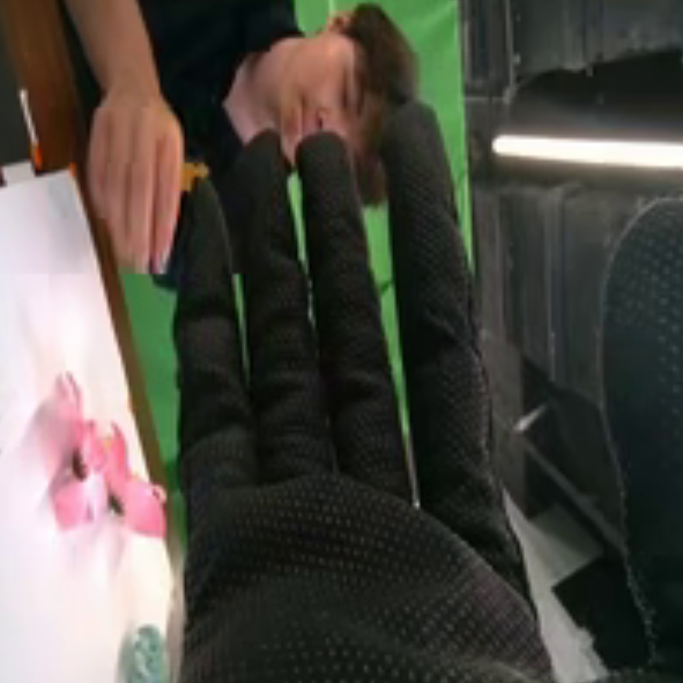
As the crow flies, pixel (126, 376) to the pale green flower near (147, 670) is 184 mm.
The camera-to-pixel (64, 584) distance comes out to 270 mm.
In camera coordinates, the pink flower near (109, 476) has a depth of 326 mm.
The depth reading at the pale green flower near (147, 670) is 337 mm.
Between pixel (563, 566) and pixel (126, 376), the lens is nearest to pixel (126, 376).
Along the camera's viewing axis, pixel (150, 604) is 406 mm out.
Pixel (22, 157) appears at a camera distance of 296 mm.
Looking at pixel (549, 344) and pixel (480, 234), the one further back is pixel (480, 234).
